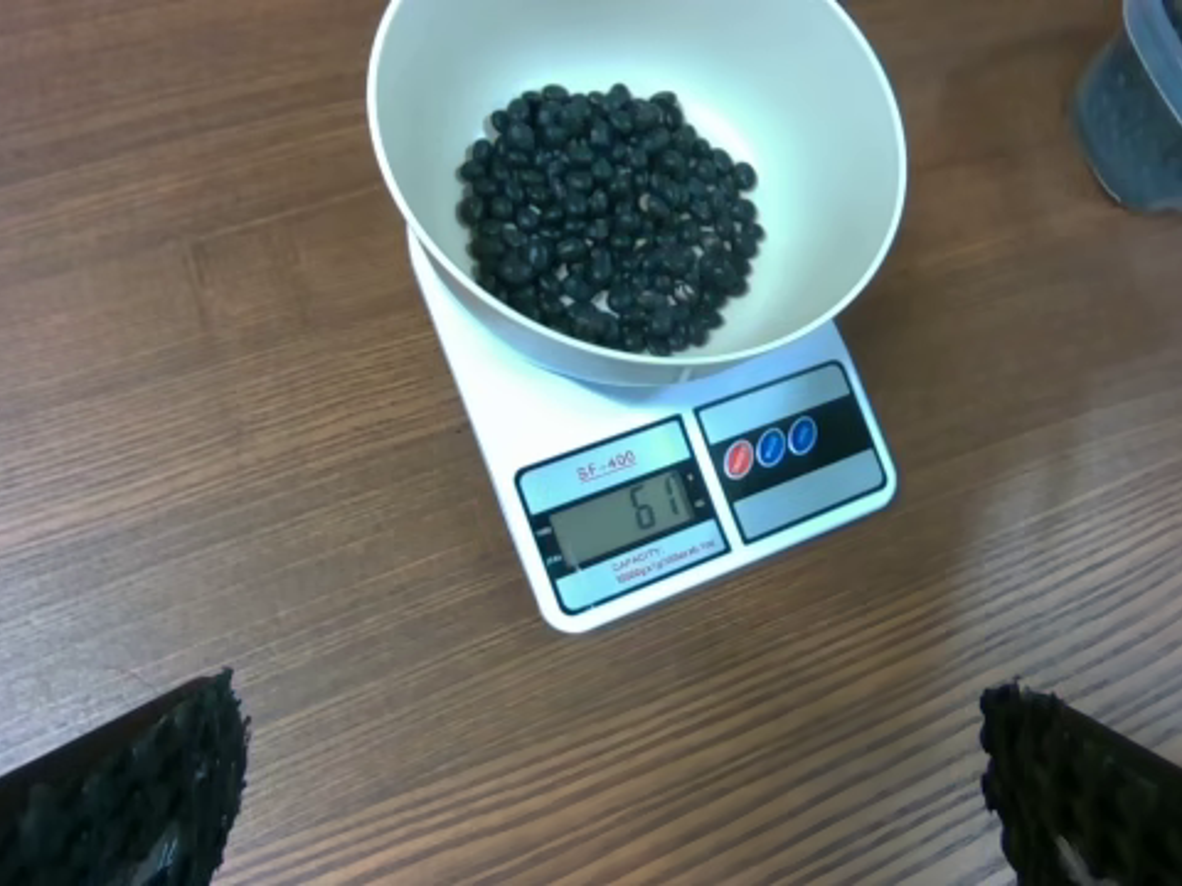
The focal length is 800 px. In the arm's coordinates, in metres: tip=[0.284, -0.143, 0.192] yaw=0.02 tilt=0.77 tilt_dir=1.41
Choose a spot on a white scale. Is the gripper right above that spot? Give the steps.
White scale: pixel (683, 478)
Spot straight below the gripper: (533, 703)
Offset right in the image ≈ 0.052 m
Offset up in the image ≈ 0.081 m
Image right, in the arm's axes = (cos(yaw), sin(yaw)) = (cos(0.02), sin(0.02)) = (1.000, 0.020)
Image up, in the arm's axes = (-sin(yaw), cos(yaw)) = (-0.020, 1.000)
Move = offset right · image right + offset up · image up = 0.052 · (1.000, 0.020) + 0.081 · (-0.020, 1.000) = (0.050, 0.082) m
New position = tip + move = (0.284, -0.143) + (0.050, 0.082) = (0.334, -0.061) m
Distance to move = √(0.050² + 0.082²) = 0.096 m
Lined up (within 0.02 m)? 0.096 ≥ 0.02, so no
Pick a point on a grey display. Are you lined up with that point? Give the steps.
Grey display: pixel (643, 508)
Spot straight below the gripper: (533, 703)
Offset right in the image ≈ 0.036 m
Offset up in the image ≈ 0.069 m
Image right, in the arm's axes = (cos(yaw), sin(yaw)) = (cos(0.02), sin(0.02)) = (1.000, 0.020)
Image up, in the arm's axes = (-sin(yaw), cos(yaw)) = (-0.020, 1.000)
Move = offset right · image right + offset up · image up = 0.036 · (1.000, 0.020) + 0.069 · (-0.020, 1.000) = (0.035, 0.070) m
New position = tip + move = (0.284, -0.143) + (0.035, 0.070) = (0.319, -0.073) m
Distance to move = √(0.035² + 0.070²) = 0.078 m
Lined up (within 0.02 m)? 0.078 ≥ 0.02, so no
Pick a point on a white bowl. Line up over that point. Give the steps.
White bowl: pixel (769, 70)
Spot straight below the gripper: (533, 703)
Offset right in the image ≈ 0.074 m
Offset up in the image ≈ 0.227 m
Image right, in the arm's axes = (cos(yaw), sin(yaw)) = (cos(0.02), sin(0.02)) = (1.000, 0.020)
Image up, in the arm's axes = (-sin(yaw), cos(yaw)) = (-0.020, 1.000)
Move = offset right · image right + offset up · image up = 0.074 · (1.000, 0.020) + 0.227 · (-0.020, 1.000) = (0.069, 0.228) m
New position = tip + move = (0.284, -0.143) + (0.069, 0.228) = (0.353, 0.085) m
Distance to move = √(0.069² + 0.228²) = 0.238 m
Lined up to begin with (within 0.02 m)? 0.238 ≥ 0.02, so no
